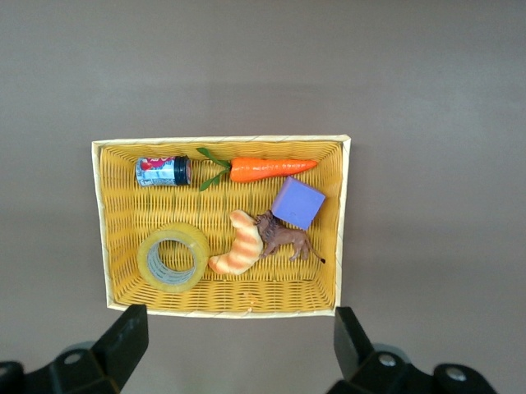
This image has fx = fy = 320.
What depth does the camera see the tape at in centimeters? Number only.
57.0
